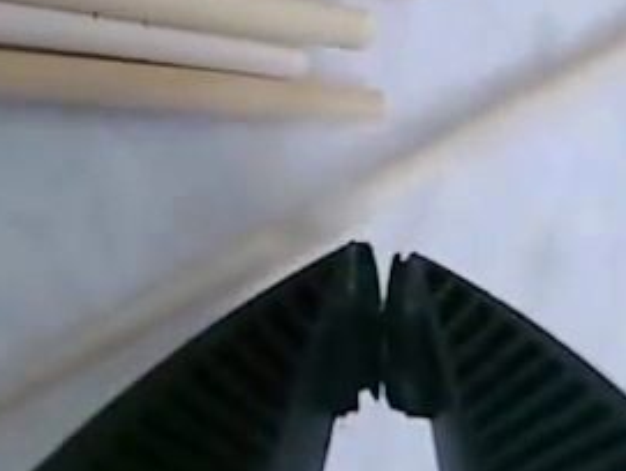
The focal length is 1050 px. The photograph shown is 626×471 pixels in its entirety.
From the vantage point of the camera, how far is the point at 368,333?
0.433ft

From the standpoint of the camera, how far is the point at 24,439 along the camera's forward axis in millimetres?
162

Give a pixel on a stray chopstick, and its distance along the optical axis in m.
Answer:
[585,68], 0.183 m

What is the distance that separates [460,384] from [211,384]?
0.087 feet

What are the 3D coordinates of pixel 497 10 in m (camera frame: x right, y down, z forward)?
(0.032, -0.039, 0.179)

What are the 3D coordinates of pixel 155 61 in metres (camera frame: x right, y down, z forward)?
(-0.024, -0.027, 0.162)

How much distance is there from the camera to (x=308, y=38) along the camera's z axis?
16.5 cm

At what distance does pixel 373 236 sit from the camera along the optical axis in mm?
174

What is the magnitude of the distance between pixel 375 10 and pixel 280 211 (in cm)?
3.7

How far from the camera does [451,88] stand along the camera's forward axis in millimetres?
177

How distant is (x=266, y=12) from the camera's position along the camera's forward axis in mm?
162

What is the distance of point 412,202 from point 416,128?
0.041 feet

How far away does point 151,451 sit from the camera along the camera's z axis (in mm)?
106

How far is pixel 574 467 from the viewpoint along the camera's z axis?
3.83 inches

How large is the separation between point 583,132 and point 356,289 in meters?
0.072
